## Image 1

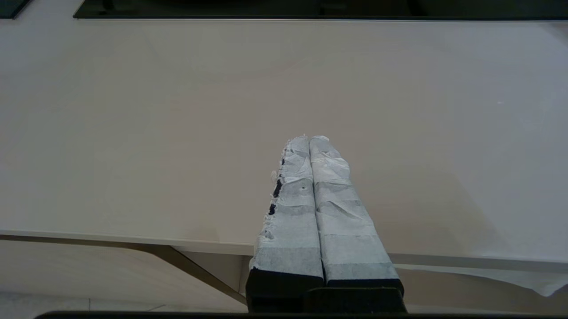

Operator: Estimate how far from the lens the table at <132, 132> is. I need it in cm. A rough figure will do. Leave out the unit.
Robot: 28
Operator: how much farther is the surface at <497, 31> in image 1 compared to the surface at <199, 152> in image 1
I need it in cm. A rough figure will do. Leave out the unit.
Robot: 8
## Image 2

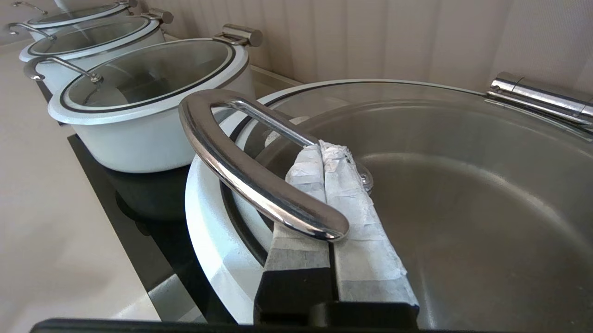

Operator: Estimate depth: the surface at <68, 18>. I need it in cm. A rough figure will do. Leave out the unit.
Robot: 93
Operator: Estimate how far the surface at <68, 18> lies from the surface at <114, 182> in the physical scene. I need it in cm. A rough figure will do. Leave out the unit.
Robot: 79
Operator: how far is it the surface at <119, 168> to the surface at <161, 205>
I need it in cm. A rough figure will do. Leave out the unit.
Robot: 12
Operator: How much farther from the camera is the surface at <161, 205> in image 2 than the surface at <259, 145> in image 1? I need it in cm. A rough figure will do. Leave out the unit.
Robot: 16
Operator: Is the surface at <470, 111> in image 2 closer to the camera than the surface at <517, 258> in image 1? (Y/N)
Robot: N
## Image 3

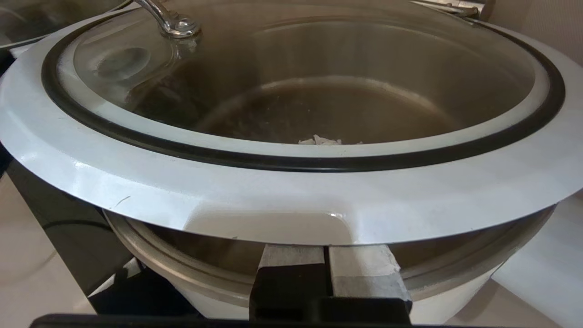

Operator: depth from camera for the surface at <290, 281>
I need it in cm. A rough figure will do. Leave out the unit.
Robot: 7
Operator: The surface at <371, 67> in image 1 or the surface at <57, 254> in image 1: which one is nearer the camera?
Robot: surface at <57, 254> in image 1
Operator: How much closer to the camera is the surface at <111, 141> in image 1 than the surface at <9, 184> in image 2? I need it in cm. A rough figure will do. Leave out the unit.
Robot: 24
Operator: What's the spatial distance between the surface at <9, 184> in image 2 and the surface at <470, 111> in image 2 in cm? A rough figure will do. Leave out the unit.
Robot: 72
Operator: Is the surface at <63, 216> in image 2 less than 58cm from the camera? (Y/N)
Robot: Y
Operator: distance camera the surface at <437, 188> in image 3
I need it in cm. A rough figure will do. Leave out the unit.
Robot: 9
